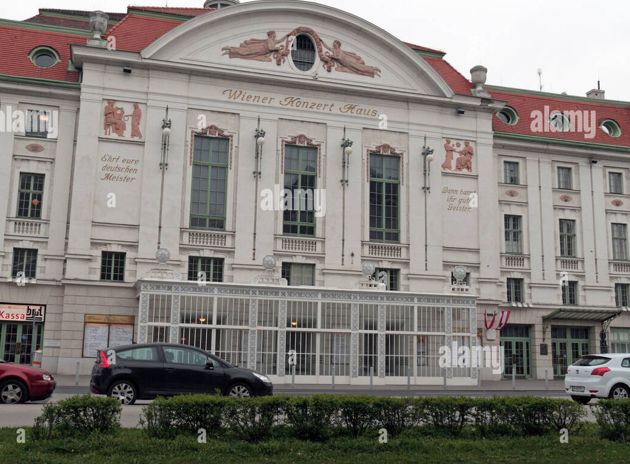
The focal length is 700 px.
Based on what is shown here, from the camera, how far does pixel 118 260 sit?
3106cm

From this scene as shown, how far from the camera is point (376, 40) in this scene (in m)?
35.7

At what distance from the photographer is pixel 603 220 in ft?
130

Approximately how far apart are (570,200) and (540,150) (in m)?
3.30

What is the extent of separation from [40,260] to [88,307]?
10.5 feet

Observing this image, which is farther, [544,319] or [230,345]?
[544,319]

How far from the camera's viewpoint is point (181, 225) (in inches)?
1251

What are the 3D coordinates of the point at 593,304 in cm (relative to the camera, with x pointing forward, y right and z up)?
(3869, 1513, -395)

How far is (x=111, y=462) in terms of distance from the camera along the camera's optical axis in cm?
903

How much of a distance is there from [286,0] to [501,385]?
2076 centimetres

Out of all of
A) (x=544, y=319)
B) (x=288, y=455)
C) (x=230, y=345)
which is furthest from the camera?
(x=544, y=319)

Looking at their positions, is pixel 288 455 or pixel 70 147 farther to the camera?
pixel 70 147

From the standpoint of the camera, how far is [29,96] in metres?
31.9

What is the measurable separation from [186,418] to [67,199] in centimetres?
2290

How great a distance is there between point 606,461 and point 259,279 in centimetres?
2287

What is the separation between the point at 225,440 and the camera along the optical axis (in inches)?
424

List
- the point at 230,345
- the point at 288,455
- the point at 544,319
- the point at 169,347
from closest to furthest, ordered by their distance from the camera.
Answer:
the point at 288,455
the point at 169,347
the point at 230,345
the point at 544,319

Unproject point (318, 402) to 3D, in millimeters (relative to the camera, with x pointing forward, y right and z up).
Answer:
(11378, 52, -2757)

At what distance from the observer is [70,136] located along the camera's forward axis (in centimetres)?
3215

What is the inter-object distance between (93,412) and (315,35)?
27.5 meters

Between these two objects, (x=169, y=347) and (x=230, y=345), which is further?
(x=230, y=345)

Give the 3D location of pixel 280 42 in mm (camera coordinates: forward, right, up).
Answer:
(34361, -1706, 9278)

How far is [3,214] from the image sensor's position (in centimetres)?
3058
